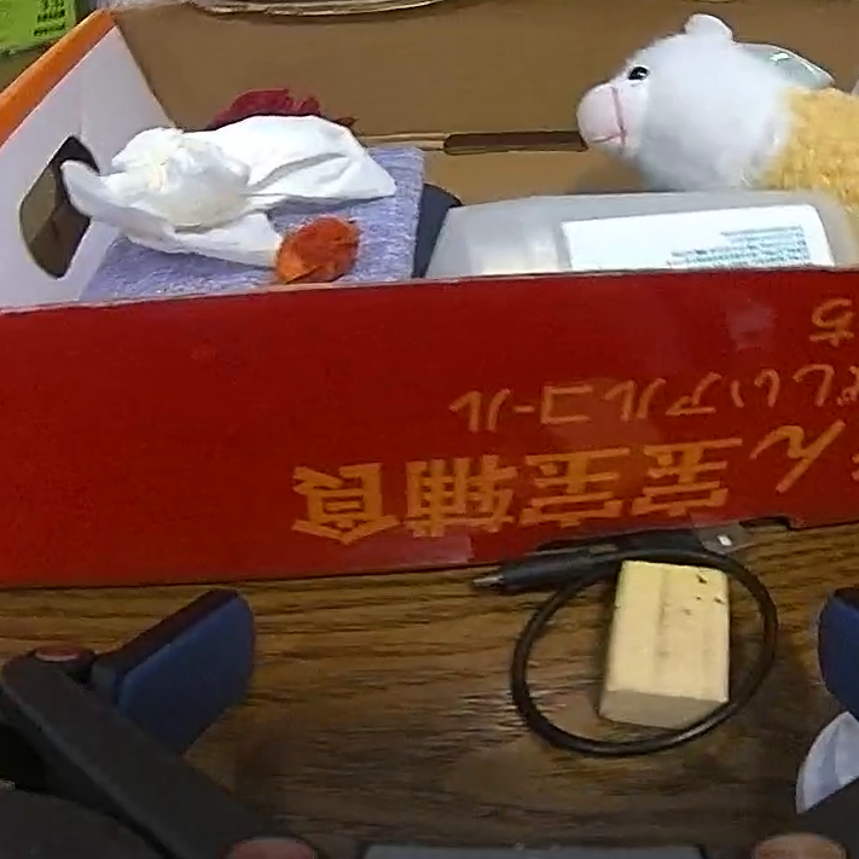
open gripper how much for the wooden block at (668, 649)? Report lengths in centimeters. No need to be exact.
2 cm
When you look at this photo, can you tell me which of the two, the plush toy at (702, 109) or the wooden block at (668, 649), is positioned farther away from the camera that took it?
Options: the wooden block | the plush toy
the plush toy
